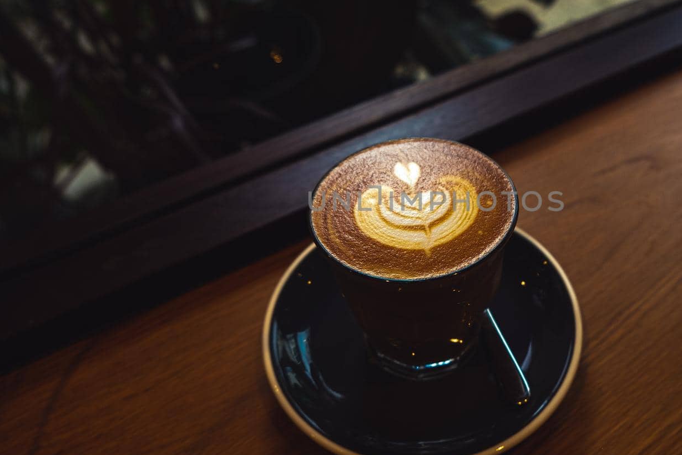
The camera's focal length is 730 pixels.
width of the cup of latte (inches) = 3
the cup rim at (x=416, y=279) z distance from camera (inches) = 11
the black ceramic saucer depth from viewpoint (inches) = 12
object length the cup rim at (x=416, y=279) (inches) = 3
